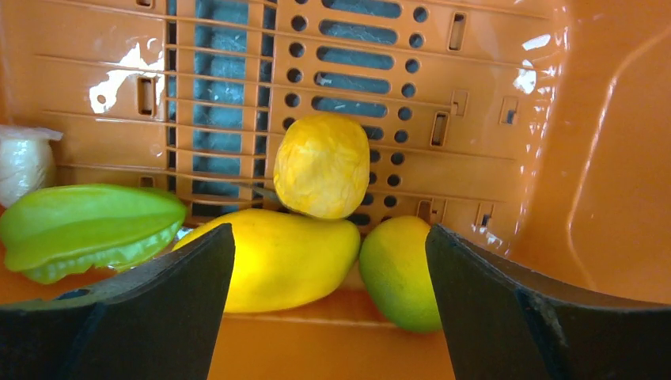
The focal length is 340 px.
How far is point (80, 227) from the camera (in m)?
0.18
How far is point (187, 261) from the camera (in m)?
0.10
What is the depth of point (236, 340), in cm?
19.6
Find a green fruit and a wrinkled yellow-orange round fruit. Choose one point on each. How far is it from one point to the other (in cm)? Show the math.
Green fruit: at (392, 257), depth ≈ 19.6 cm
Wrinkled yellow-orange round fruit: at (322, 160), depth ≈ 18.8 cm
Offset in the image plane ≈ 6.8 cm
Depth offset = 19.6 - 18.8 = 0.8 cm
Distance = sqrt(offset in the image plane^2 + depth offset^2) = sqrt(6.8^2 + 0.8^2) = 6.8 cm
